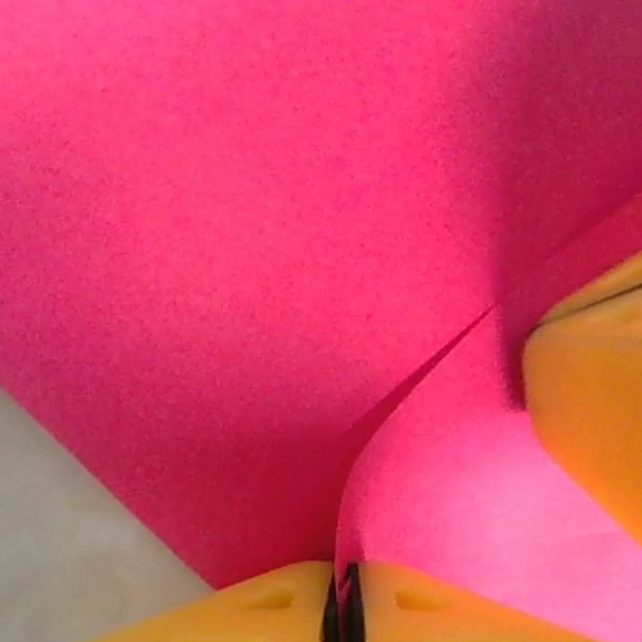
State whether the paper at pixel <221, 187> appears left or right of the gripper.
left

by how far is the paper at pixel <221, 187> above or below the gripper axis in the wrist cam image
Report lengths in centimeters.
up 5.1

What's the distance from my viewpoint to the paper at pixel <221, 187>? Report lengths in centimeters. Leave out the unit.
7.7

